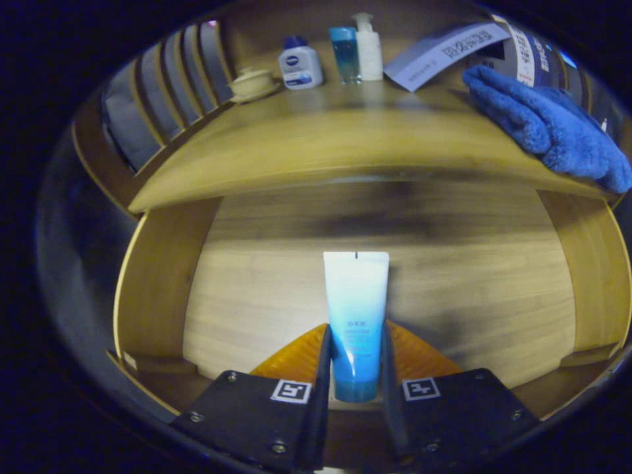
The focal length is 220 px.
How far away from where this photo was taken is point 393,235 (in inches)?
8.31

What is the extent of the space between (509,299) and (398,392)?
0.597 feet

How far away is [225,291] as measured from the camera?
0.722 ft

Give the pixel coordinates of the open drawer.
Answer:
[155, 276]

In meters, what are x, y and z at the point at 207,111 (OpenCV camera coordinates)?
(-0.200, -0.242, 0.269)

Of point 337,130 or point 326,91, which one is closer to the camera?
point 337,130

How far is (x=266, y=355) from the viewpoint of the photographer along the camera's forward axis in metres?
0.173

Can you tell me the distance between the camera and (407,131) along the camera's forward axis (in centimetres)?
12.7

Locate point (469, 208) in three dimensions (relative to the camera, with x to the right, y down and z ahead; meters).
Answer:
(0.179, -0.042, 0.207)

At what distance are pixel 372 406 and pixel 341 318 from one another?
0.110m

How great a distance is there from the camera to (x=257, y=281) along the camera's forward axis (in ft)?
0.714

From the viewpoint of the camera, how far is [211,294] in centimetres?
22.2

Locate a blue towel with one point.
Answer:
[550,128]

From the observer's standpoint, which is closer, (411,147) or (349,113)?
(411,147)

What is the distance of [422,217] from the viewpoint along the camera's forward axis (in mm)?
215

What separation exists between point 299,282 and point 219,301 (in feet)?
0.326

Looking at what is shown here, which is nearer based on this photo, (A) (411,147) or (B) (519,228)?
(A) (411,147)

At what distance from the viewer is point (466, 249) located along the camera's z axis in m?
0.182

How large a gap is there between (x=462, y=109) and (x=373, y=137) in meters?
0.135
